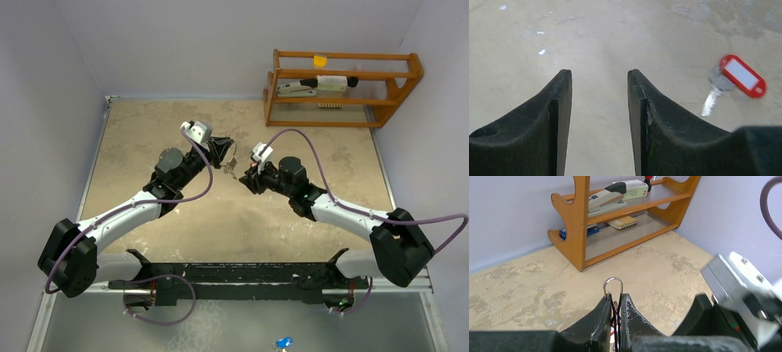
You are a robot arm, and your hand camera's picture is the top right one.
[request] Could you work out how far sideways the hand needs to shift to line up with the red-tagged key seen at x=736, y=79? (Unit: inches) Round it.
[reply] right 5 inches
[request] Suppose you drive the end effector forward by 1 inch. Would you still come up short of the red-tagged key seen at x=736, y=79?
[reply] yes
